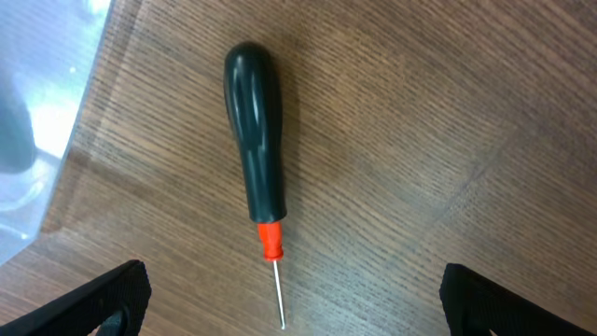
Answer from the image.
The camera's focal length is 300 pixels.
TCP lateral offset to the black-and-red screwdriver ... 17 millimetres to the left
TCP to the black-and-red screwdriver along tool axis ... 47 millimetres
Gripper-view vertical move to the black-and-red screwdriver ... Up
